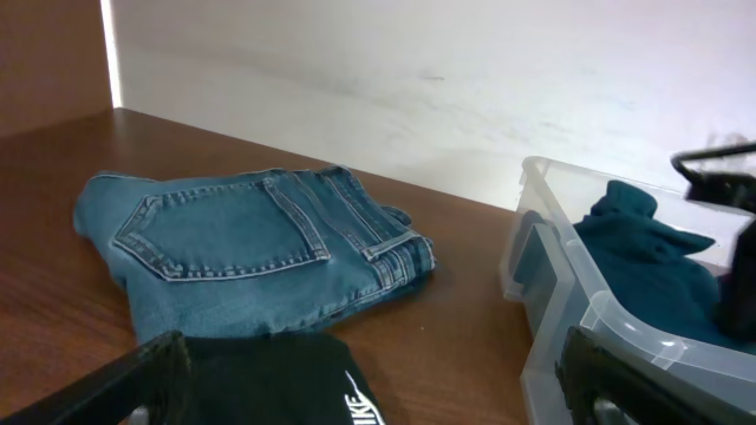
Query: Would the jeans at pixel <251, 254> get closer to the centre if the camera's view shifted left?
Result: Yes
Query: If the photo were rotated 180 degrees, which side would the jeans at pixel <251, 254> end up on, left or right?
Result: Right
